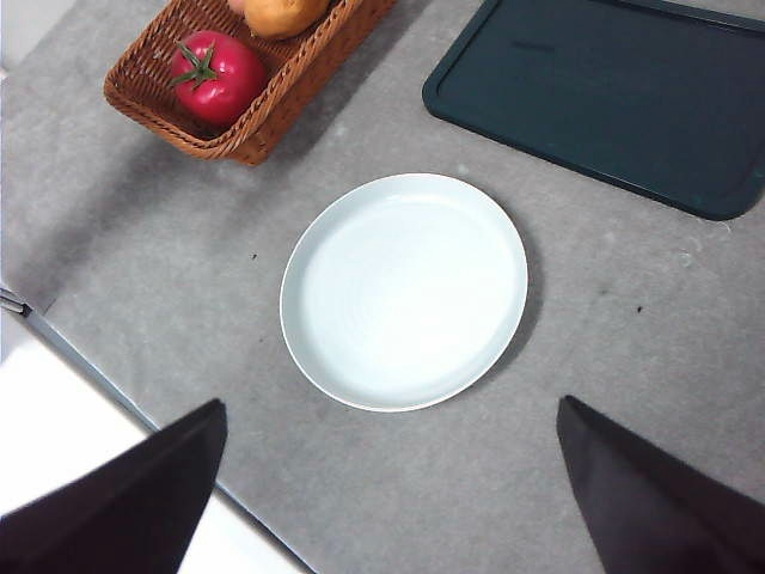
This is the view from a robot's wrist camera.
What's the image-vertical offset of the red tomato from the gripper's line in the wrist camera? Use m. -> 0.073 m up
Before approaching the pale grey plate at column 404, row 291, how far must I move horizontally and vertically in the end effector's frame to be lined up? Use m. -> 0.009 m right, 0.078 m down
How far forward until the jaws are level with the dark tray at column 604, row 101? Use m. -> 0.334 m
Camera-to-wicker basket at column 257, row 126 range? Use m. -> 0.441 m
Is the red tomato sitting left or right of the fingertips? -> left
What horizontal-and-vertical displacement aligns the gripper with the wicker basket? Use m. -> 0.110 m left, 0.034 m up
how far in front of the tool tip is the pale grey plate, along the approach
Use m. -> 0.271 m
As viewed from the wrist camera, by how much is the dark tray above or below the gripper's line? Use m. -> 0.054 m up
